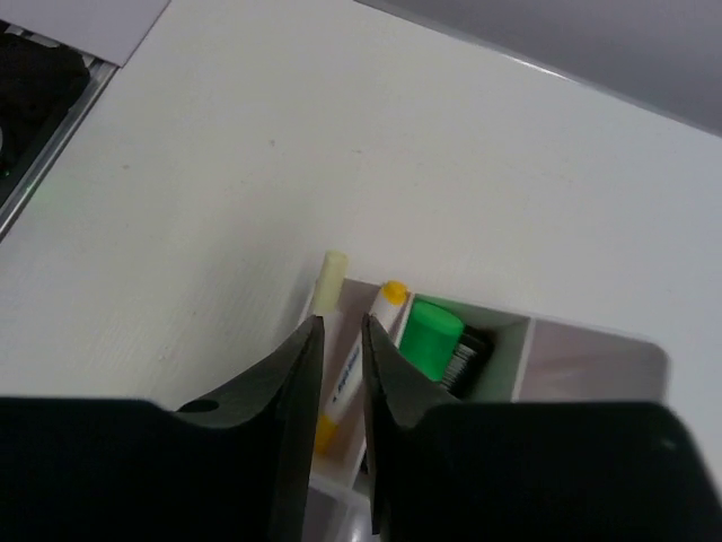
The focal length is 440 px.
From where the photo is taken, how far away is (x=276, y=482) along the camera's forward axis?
0.265 ft

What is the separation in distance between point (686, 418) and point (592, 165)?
0.640ft

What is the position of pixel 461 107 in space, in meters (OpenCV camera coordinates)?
(0.081, -0.136, 0.353)

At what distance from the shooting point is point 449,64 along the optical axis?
1.194 feet

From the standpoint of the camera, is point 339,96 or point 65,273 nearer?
point 65,273

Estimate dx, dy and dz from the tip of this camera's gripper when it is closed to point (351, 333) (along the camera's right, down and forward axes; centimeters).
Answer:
(0.1, 1.2, 7.9)

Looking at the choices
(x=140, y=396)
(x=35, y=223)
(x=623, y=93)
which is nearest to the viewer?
(x=140, y=396)

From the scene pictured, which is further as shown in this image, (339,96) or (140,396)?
(339,96)

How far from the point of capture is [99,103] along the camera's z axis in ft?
1.074

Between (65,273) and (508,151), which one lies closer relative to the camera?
(65,273)

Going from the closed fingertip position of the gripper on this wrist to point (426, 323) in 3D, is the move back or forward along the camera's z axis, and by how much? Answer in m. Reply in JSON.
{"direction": "forward", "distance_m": 0.057}

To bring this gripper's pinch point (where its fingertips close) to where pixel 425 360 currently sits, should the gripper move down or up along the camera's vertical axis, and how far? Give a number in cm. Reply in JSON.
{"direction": "down", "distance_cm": 2.3}

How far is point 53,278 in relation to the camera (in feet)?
0.946

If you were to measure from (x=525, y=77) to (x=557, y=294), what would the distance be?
0.187m

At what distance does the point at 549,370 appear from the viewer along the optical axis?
0.240 m

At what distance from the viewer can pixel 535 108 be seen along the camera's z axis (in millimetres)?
359

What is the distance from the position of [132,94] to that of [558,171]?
0.333 m

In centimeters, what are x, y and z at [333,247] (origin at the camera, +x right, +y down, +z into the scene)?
(-2.0, -2.1, 31.0)

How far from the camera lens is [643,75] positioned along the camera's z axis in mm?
390

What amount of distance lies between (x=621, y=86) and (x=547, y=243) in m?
0.200

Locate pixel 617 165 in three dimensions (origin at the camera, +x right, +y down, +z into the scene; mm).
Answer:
(205, -90, 350)

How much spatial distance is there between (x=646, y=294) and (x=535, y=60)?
233 mm

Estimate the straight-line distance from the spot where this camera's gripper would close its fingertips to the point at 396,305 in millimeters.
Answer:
61

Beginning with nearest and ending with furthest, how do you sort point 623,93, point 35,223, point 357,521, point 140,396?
point 357,521 → point 140,396 → point 35,223 → point 623,93

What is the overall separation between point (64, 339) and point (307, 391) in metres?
0.234

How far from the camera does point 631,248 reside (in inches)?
12.98

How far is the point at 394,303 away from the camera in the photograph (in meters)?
0.206
